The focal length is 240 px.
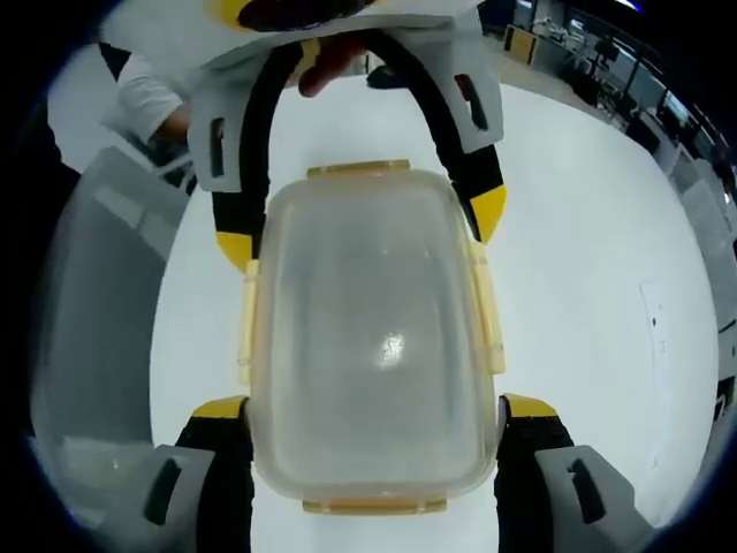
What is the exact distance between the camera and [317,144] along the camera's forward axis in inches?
9.96

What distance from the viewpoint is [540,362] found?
151 mm

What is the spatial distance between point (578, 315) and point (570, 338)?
0.03 meters

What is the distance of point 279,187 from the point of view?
0.757 feet

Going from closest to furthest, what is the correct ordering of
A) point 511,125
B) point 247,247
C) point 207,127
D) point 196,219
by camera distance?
point 207,127 → point 247,247 → point 196,219 → point 511,125

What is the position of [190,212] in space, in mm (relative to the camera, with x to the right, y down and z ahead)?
(-229, -90, 236)

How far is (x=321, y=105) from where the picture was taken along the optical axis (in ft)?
0.97

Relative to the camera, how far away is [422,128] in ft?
0.83

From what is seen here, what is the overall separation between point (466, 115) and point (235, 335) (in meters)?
0.21

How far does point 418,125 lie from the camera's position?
25.6 cm

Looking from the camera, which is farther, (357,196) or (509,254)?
(509,254)

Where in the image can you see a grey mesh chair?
[92,300]

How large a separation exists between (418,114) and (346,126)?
0.10 m

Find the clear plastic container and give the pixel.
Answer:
(374,346)

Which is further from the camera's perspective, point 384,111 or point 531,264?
point 384,111

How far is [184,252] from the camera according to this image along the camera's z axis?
0.703 ft

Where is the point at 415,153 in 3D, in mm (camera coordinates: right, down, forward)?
(47, -141, 235)

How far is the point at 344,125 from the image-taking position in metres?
0.27

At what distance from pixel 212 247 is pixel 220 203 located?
0.501ft
